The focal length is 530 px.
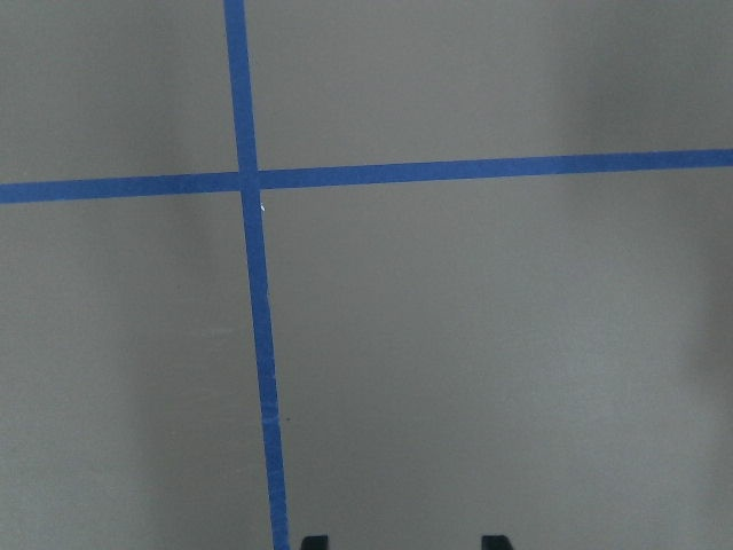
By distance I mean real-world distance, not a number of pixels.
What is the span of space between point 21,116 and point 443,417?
283 mm

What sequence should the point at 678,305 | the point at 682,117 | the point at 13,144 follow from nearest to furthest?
the point at 13,144 < the point at 682,117 < the point at 678,305

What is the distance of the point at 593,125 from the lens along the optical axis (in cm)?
29.8

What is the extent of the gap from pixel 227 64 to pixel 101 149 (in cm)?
7.9

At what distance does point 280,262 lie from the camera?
0.296 meters

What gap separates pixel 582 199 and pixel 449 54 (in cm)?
11.1

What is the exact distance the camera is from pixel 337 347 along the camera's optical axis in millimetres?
308

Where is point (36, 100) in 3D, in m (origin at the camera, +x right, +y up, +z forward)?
(-0.167, 0.090, 0.268)

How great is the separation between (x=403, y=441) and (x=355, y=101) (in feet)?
0.656

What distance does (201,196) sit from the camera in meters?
0.285

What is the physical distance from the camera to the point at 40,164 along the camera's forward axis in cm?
27.4

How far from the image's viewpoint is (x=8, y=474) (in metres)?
0.304

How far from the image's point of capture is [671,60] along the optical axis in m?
0.295

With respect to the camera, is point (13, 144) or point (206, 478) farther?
point (206, 478)

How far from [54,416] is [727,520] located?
43.3cm

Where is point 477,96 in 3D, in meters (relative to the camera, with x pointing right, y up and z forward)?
(0.060, 0.098, 0.289)

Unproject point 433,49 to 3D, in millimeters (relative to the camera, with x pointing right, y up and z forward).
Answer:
(35, 121, 282)

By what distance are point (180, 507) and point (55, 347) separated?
11.8 cm

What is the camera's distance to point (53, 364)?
29.4cm

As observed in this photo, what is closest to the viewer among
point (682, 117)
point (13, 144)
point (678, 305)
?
point (13, 144)

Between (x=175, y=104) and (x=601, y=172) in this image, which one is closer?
(x=175, y=104)

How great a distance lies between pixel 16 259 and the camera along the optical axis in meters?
0.282

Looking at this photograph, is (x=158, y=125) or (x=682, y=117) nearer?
(x=158, y=125)
